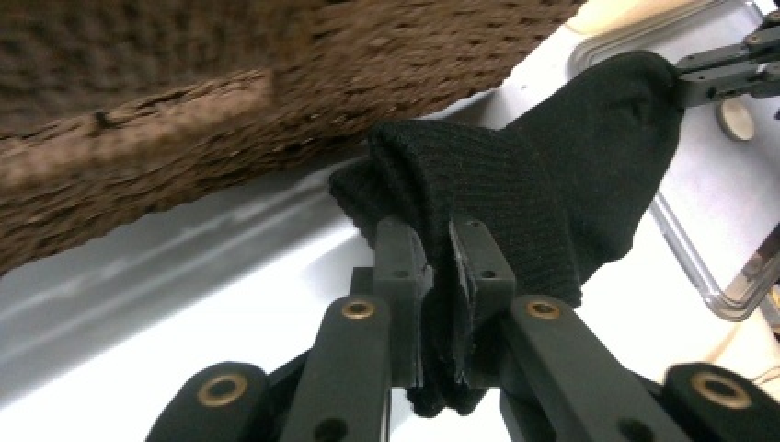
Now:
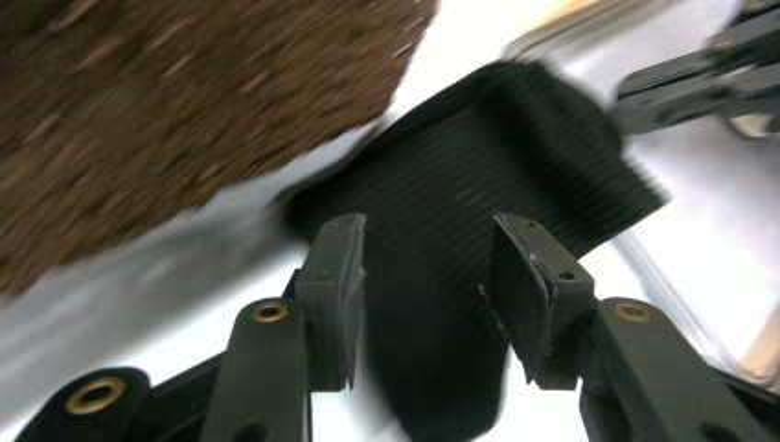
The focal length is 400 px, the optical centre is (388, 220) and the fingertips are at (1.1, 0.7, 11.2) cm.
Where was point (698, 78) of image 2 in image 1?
[737, 64]
